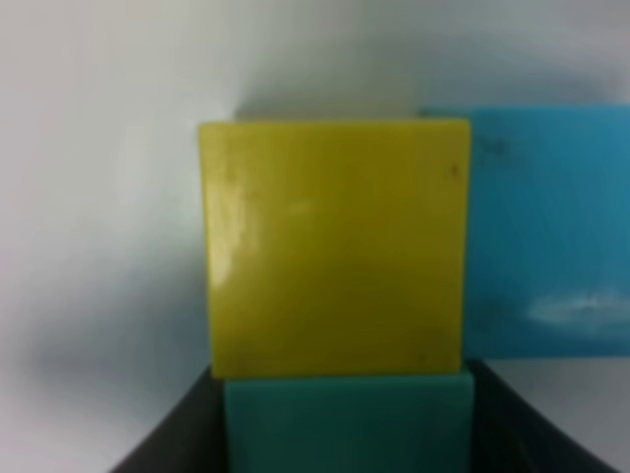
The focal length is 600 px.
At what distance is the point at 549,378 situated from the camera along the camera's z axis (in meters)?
0.104

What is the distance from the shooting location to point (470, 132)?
8.9 centimetres

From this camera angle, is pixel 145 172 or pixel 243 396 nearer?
pixel 243 396

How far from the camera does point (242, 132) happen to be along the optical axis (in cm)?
8.9

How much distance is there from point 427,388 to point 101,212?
0.249ft

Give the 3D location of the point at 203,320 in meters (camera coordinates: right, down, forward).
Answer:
(-0.025, 0.018, 0.132)

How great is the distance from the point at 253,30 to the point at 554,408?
90mm

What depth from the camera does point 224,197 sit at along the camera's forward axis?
9.1 centimetres

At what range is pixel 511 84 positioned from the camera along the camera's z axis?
4.91 inches

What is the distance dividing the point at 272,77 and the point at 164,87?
0.86 inches

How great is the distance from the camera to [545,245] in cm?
9.4

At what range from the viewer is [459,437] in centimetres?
10.0

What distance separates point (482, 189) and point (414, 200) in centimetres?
1.1

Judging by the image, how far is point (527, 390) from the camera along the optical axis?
0.115 metres

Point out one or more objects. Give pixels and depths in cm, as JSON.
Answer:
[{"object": "yellow cube", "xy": [335, 246], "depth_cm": 9.3}, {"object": "teal-green cube", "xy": [347, 425], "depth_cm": 9.9}, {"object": "blue cube", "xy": [546, 232], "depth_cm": 9.4}]

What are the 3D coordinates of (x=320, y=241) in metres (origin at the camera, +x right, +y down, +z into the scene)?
(0.000, 0.001, 0.093)

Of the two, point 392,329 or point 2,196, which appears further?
point 2,196
